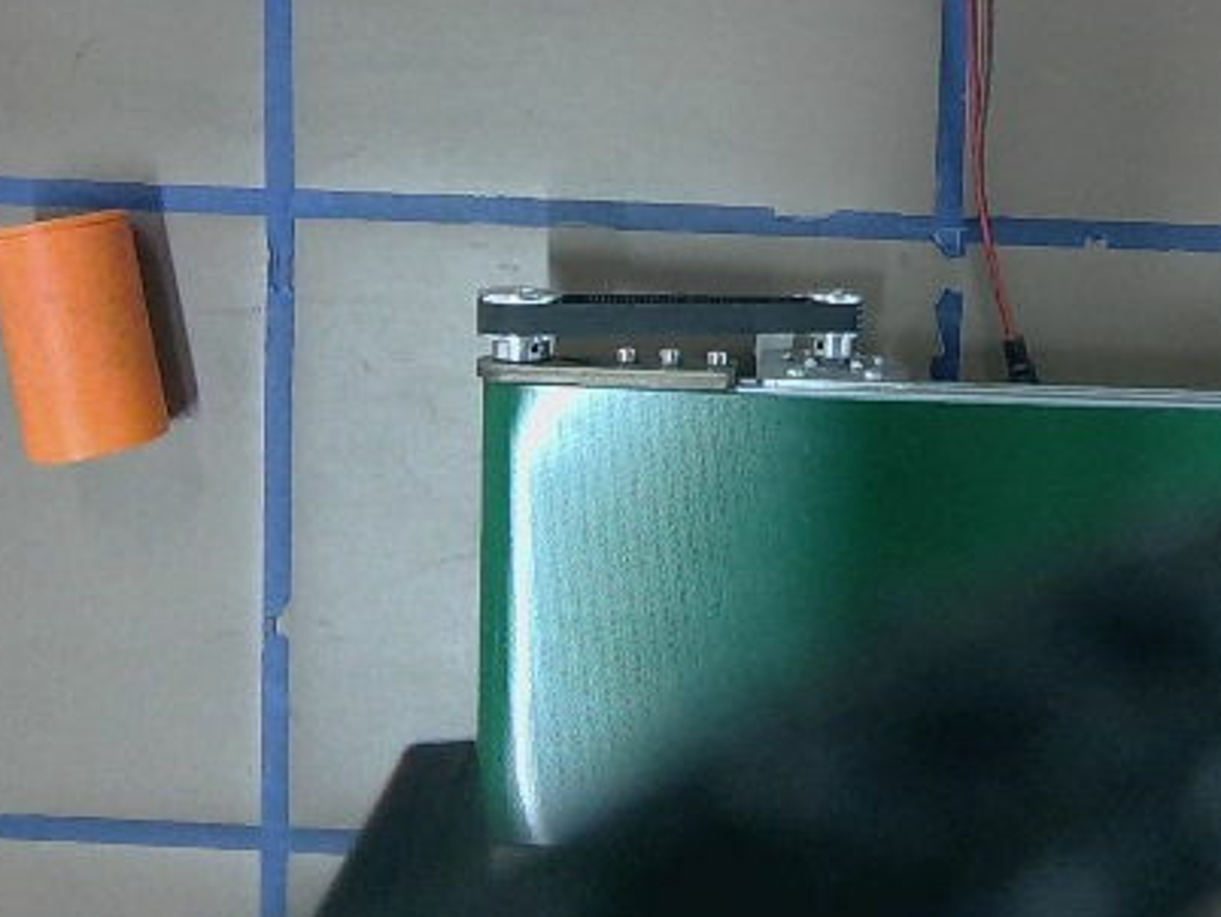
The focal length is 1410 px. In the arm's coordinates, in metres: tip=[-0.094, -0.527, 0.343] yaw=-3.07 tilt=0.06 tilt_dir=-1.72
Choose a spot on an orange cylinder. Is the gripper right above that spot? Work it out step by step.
Orange cylinder: pixel (68, 293)
Going straight down, the gripper lands at: (898, 765)
Error right in the image ≈ -0.253 m
Error up in the image ≈ 0.034 m
Image right, in the arm's axes = (cos(yaw), sin(yaw)) = (cos(-3.07), sin(-3.07)) = (-0.997, -0.072)
Image up, in the arm's axes = (-sin(yaw), cos(yaw)) = (0.072, -0.997)
Move = error right × image right + error up × image up = -0.253 × (-0.997, -0.072) + 0.034 × (0.072, -0.997) = (0.255, -0.016) m
New position = tip + move = (-0.094, -0.527) + (0.255, -0.016) = (0.161, -0.543) m
Length of the move = √(0.255² + (-0.016)²) = 0.256 m
Lined up (within 0.02 m)? 0.256 ≥ 0.02, so no
